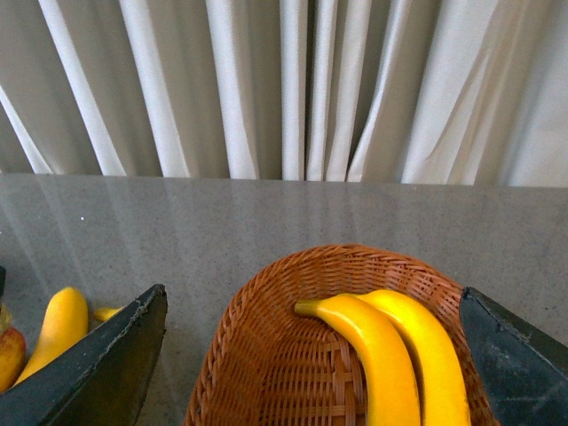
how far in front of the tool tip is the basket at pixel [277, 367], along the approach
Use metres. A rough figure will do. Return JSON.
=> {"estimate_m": 0.14}
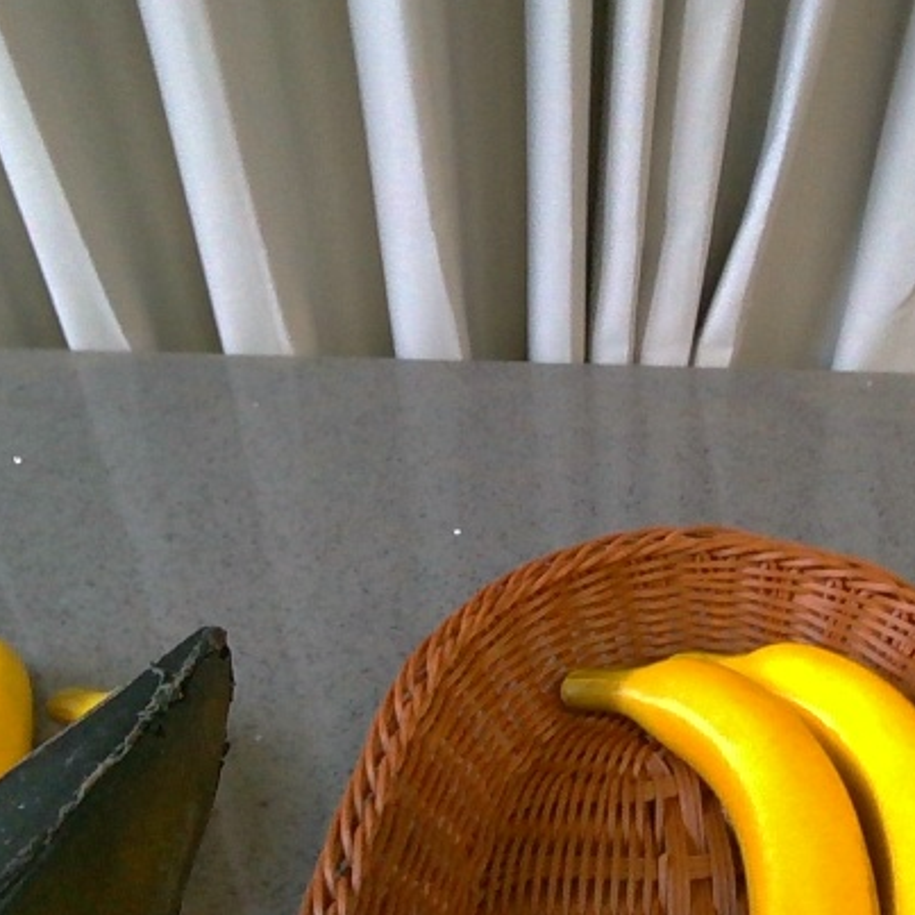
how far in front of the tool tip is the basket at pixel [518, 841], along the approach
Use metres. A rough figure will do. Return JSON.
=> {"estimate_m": 0.14}
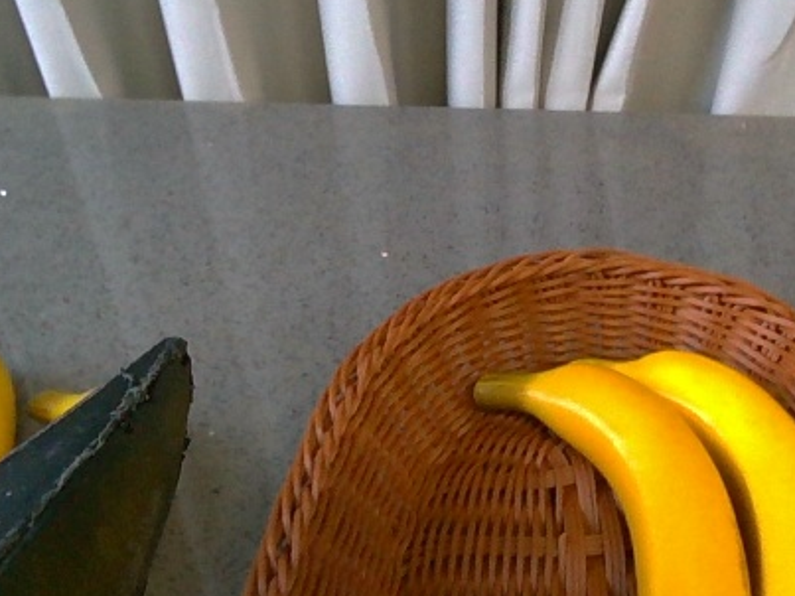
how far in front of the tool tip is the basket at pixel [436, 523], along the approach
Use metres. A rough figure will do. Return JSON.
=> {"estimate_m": 0.14}
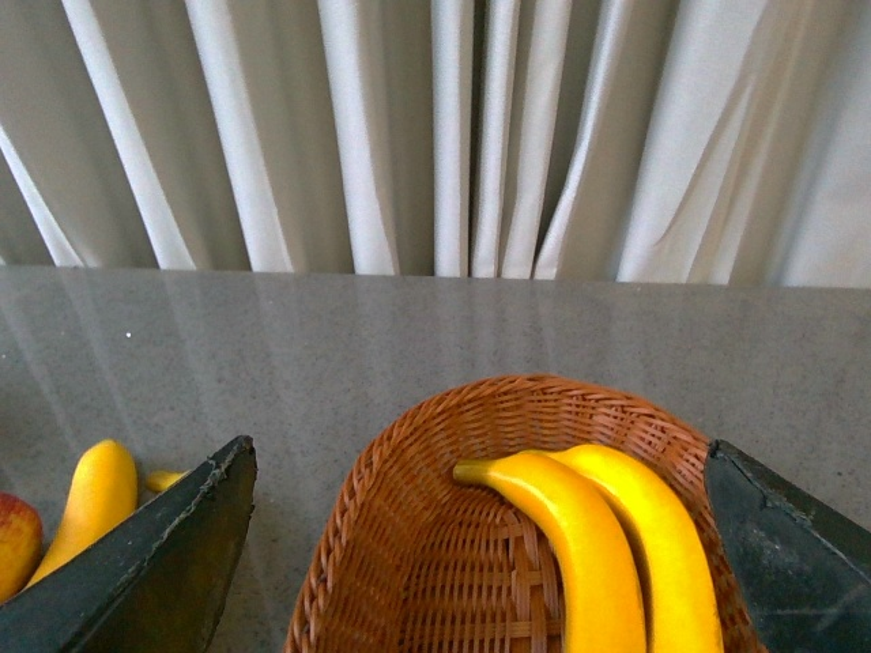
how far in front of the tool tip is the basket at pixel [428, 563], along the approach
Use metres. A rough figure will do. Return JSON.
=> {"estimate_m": 0.14}
